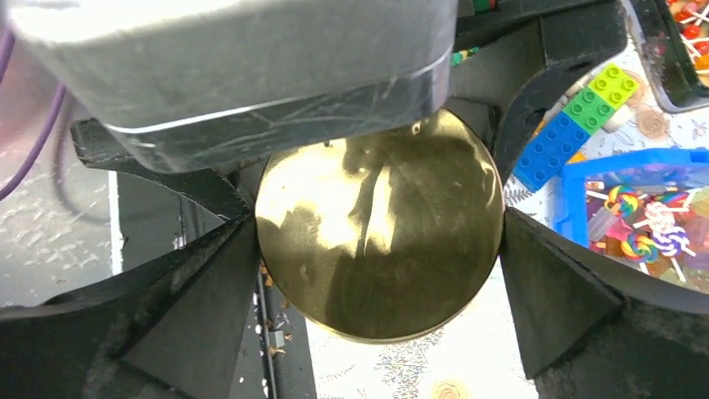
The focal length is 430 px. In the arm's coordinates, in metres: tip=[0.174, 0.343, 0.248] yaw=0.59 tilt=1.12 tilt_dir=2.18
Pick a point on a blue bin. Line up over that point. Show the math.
Blue bin: at (672, 167)
Spot straight below the gripper: (377, 217)
Offset right in the picture: about 0.193 m
Offset up in the picture: about 0.050 m
Picture right, in the arm's axes = (cos(yaw), sin(yaw)) = (cos(0.59), sin(0.59)) = (0.831, 0.556)
Picture up, in the arm's axes = (-sin(yaw), cos(yaw)) = (-0.556, 0.831)
Move = offset right * picture right + offset up * picture up = 0.193 * (0.831, 0.556) + 0.050 * (-0.556, 0.831) = (0.133, 0.149) m
New position = tip + move = (0.174, 0.343) + (0.133, 0.149) = (0.307, 0.492) m
Length of the move = sqrt(0.133^2 + 0.149^2) = 0.200 m
Already lined up (within 0.02 m)? 0.200 >= 0.02, so no
